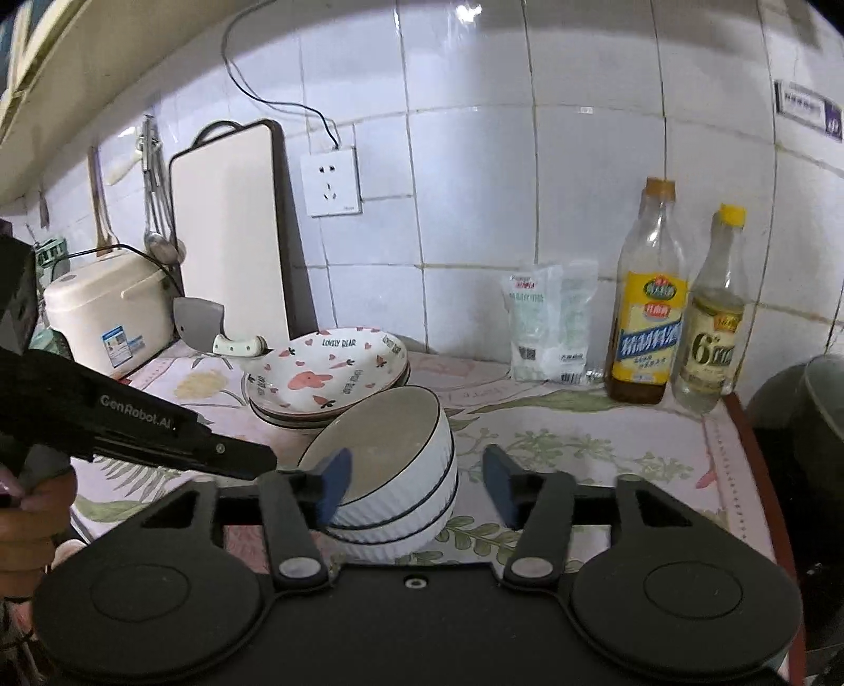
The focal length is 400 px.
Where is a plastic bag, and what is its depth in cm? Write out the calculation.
Pixel: (549, 298)
Endpoints: (549, 265), (549, 380)
Span in the image = 380 - 265 = 115 px
Real span ≈ 13.8 cm
Depth = focal length * real span / span in the image = 400 * 13.8 / 115 = 48.0 cm
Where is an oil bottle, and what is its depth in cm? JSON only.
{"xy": [652, 265], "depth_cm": 35.6}
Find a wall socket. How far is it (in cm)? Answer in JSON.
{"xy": [329, 174], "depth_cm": 48.7}
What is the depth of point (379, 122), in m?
0.431
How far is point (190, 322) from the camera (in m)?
0.662
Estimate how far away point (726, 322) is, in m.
0.334
